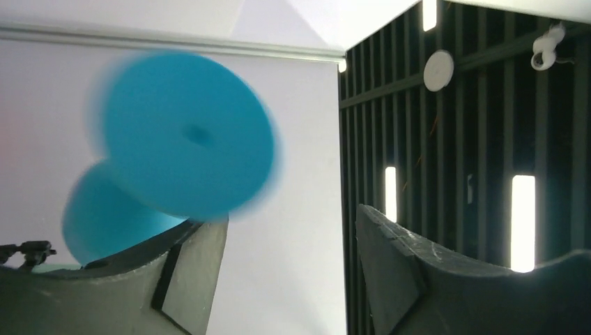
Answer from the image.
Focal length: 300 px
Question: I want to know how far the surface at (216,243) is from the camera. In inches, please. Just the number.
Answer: 4.9

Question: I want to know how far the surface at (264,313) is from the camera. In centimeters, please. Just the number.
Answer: 89.3

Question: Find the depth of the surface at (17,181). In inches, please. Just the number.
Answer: 26.8

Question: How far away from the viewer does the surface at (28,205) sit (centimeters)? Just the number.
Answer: 68.8

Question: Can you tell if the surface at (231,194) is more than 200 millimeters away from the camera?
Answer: no

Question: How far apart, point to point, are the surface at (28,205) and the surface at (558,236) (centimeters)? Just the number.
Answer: 199.6

